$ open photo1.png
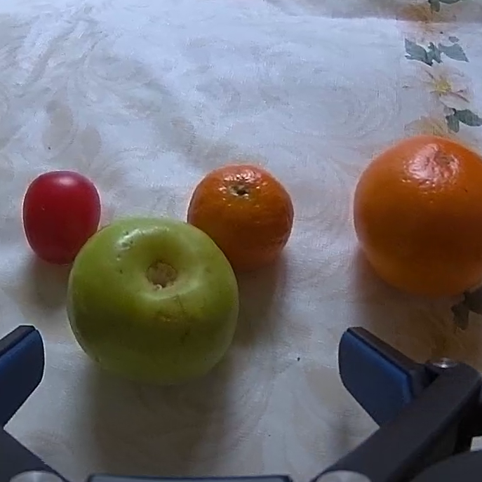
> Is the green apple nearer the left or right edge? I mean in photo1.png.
Left
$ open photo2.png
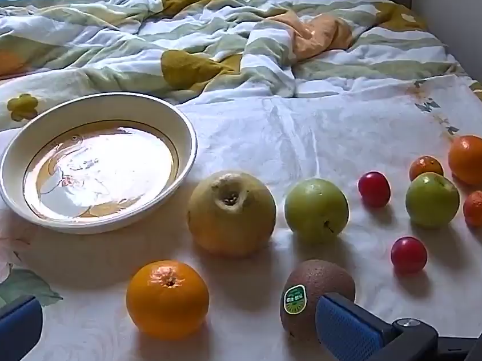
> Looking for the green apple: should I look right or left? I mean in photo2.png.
Right
